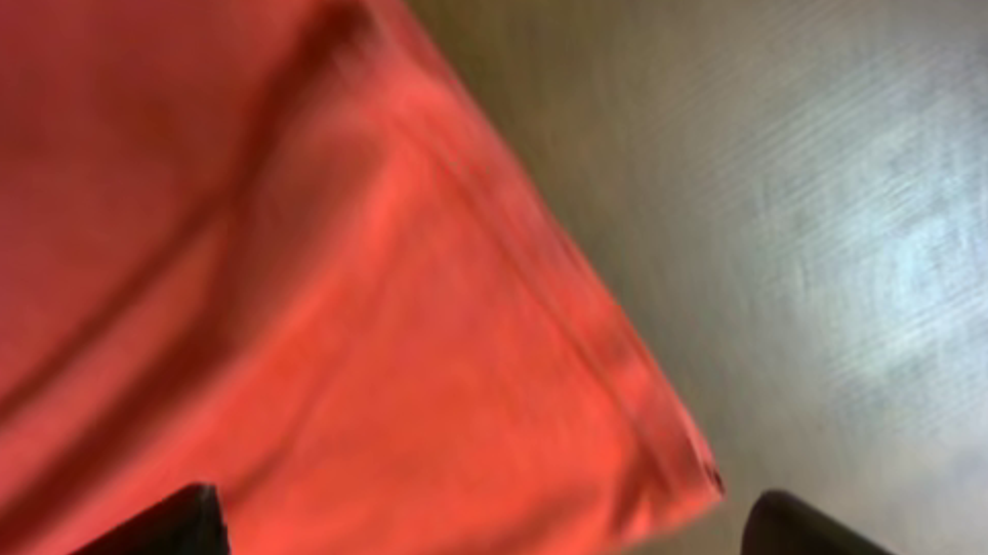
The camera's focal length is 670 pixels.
How much reach is still needed along the approach axis to get level with the red cloth near column 210, row 269?
Options: 9.8 centimeters | 18.2 centimeters
-> 9.8 centimeters
Left of the end effector or right of it, where's the red cloth near column 210, row 269?
Options: left | right
-> left
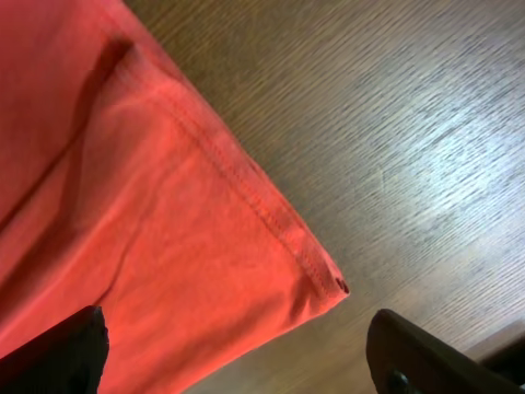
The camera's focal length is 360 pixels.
How much reach is still needed along the approach axis to get level with the red cloth near column 83, row 196?
Options: 9.5 centimeters | 15.9 centimeters | 26.5 centimeters
-> 9.5 centimeters
Left of the end effector or right of it, where's the red cloth near column 83, row 196?
Options: right | left
-> left
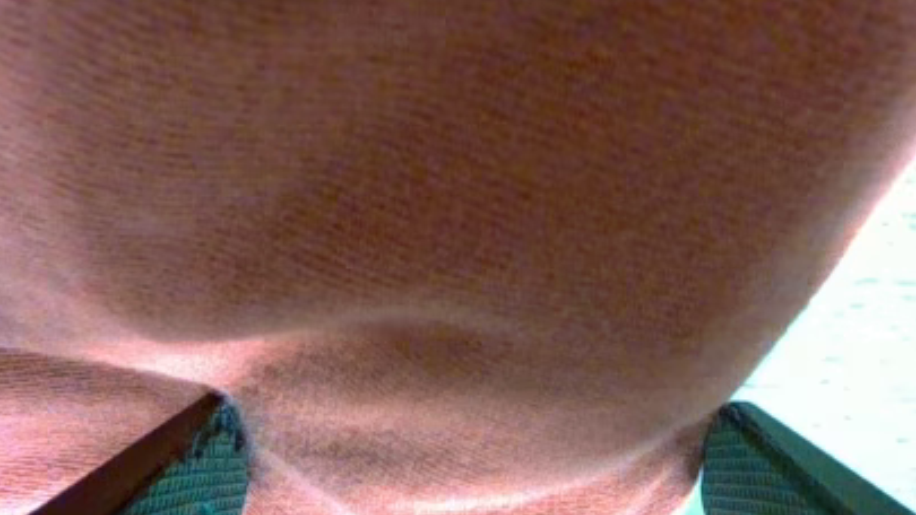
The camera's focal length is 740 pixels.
Left of the end effector or right of it, where's the fabric near column 369, row 98?
Options: left | right
-> left
